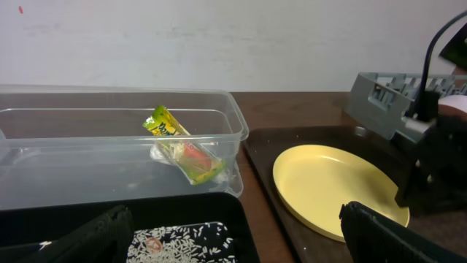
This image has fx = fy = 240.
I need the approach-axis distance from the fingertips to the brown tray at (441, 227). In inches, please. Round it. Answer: Roughly 6 inches.
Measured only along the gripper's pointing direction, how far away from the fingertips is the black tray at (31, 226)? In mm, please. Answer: Roughly 93 millimeters.
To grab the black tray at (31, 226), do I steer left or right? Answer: Left.
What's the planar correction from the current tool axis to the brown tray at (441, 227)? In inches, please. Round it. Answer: Right 11 inches / down 7 inches.
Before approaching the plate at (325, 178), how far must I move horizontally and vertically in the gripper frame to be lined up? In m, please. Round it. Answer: Right 0.14 meters / down 0.15 meters.
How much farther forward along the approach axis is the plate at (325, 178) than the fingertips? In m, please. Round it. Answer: Roughly 0.23 meters.
